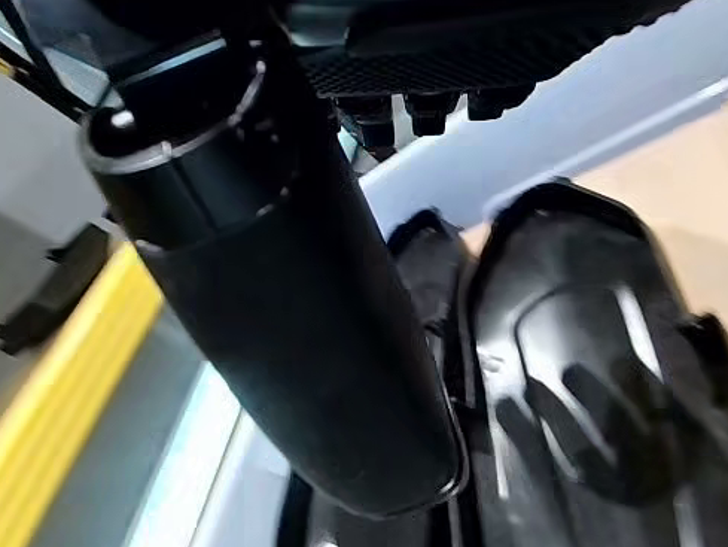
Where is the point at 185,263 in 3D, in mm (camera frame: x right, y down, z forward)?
(-22, -1, 57)

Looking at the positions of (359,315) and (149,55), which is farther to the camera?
(359,315)

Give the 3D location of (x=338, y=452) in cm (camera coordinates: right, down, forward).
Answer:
(-0.4, 3.1, 8.0)

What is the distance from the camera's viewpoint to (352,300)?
6.6cm

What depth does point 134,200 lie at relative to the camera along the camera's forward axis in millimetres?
53

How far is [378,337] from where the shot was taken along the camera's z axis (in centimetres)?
7.1

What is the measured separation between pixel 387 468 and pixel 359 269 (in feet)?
0.138

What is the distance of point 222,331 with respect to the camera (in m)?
0.063

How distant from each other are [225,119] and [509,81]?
0.146ft

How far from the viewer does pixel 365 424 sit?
0.253 feet

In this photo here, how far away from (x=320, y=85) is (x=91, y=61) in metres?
0.032

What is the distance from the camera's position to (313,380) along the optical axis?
0.069 metres

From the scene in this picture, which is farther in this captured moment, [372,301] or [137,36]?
[372,301]

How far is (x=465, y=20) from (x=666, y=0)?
0.078ft

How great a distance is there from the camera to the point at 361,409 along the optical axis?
7.5 cm

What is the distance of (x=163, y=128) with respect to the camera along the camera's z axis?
50 mm

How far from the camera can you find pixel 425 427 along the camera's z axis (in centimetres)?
8.5

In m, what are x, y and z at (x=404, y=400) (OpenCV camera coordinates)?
(0.007, 0.022, 0.079)

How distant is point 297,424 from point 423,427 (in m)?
0.025

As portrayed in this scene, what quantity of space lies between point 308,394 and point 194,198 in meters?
0.035
